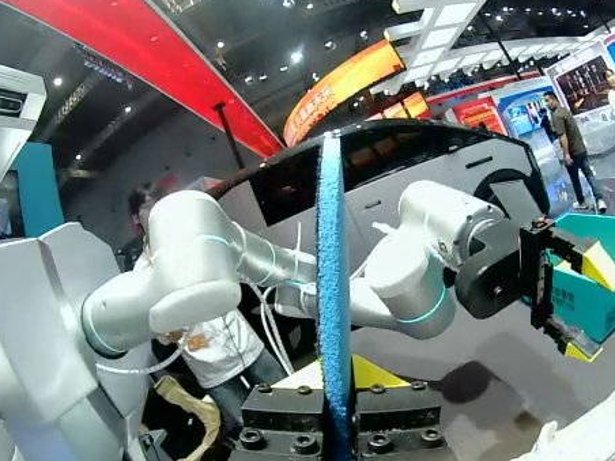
Q1. The insole at (332, 282) and pixel (140, 329): which one is nearer to the camera? Answer in a sentence.
A1. The insole at (332, 282) and pixel (140, 329) differ in depth, and the closer of them is the insole at (332, 282).

Q2. Estimate the distance between the camera and pixel (376, 211). Give it in metres. Answer in a sentence.
A2. The estimated depth of pixel (376, 211) from the camera is 2.63 metres.

Q3. Which is farther away in this picture, pixel (274, 195) or pixel (489, 34)? Answer in a sentence.
A3. Comparing pixel (274, 195) with pixel (489, 34), the object at greater depth is pixel (489, 34).

Q4. Pixel (120, 283) and pixel (505, 138): which of them is farther from the lens? Answer in a sentence.
A4. Measured from the camera, the farther of pixel (120, 283) and pixel (505, 138) is pixel (505, 138).

Q5. From pixel (140, 329), how far is the insole at (332, 282)? Give it in metres. Answer in a sentence.
A5. The segment joining pixel (140, 329) and the insole at (332, 282) has a length of 0.42 metres.

Q6. How far is pixel (505, 138) away from pixel (489, 34)? Give it in metres. Answer in a sentence.
A6. Pixel (489, 34) lies at a distance from pixel (505, 138) of about 5.33 metres.

